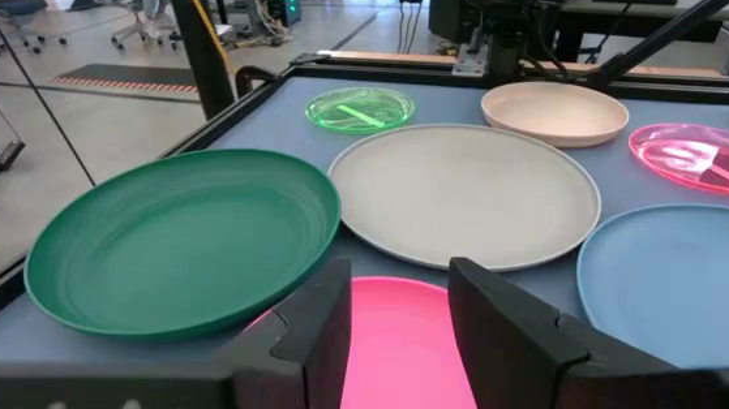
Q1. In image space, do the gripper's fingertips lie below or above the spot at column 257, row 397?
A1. above

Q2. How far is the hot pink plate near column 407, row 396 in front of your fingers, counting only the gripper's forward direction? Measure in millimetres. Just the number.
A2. 99

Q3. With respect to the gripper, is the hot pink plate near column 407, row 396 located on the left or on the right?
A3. right

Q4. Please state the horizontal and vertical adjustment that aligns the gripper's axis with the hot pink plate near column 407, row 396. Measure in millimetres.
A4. 17 to the right; 132 down

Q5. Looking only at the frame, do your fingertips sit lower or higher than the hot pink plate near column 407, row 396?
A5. higher

